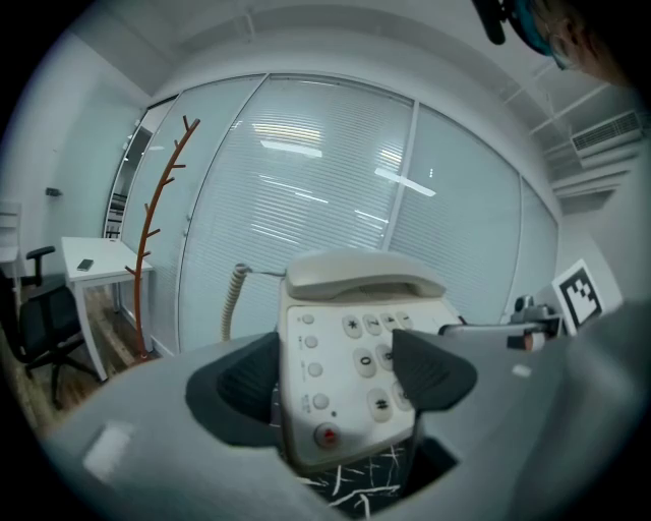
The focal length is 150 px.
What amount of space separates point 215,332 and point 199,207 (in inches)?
31.28

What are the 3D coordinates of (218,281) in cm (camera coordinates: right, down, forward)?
(-64.6, 12.8, 78.2)

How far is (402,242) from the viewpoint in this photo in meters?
0.778

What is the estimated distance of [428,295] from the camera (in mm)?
127

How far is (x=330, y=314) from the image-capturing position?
0.103 metres

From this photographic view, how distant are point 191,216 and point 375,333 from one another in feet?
3.778

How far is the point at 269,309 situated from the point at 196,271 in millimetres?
530

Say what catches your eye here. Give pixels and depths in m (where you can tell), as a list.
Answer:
- coiled cord (231, 299)
- keypad (366, 354): 0.090 m
- handset (362, 275): 0.109 m

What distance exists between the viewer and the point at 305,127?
29.57 inches

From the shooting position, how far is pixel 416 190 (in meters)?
0.761

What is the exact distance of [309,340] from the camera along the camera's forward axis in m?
0.091

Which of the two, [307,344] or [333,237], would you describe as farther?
[333,237]

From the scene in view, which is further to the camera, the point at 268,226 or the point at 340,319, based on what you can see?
the point at 268,226

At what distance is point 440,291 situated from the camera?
0.126 m

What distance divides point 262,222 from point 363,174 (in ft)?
1.982

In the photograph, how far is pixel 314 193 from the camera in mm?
769

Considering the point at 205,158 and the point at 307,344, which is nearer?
the point at 307,344

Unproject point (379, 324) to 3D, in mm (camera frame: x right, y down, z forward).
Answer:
(38, 47, 105)
